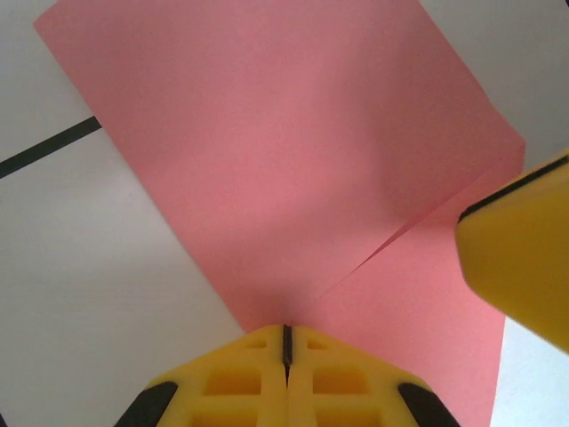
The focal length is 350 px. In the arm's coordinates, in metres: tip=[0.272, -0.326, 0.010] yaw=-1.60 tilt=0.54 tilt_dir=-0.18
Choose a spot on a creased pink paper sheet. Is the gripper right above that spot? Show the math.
Creased pink paper sheet: at (293, 131)
Where the gripper would land: (287, 340)
Error right in the picture ≈ 0.002 m
Error up in the picture ≈ 0.058 m
Picture right, in the arm's axes = (cos(yaw), sin(yaw)) = (cos(-1.60), sin(-1.60)) = (-0.029, -1.000)
Picture up, in the arm's axes = (-sin(yaw), cos(yaw)) = (1.000, -0.029)
Move = error right × picture right + error up × picture up = 0.002 × (-0.029, -1.000) + 0.058 × (1.000, -0.029) = (0.058, -0.004) m
New position = tip + move = (0.272, -0.326) + (0.058, -0.004) = (0.330, -0.330) m
Distance to move = √(0.058² + (-0.004)²) = 0.058 m
Lined up (within 0.02 m)? 0.058 ≥ 0.02, so no
